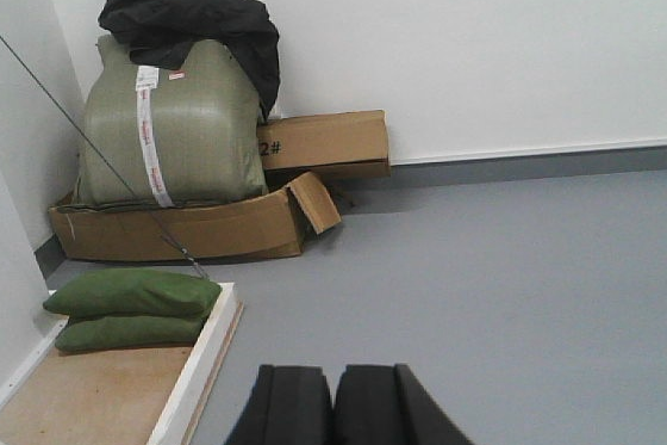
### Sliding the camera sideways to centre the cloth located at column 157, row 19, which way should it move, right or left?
left

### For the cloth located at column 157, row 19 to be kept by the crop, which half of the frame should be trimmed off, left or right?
right

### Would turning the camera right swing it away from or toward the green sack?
away from

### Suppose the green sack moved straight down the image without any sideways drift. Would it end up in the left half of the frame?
yes

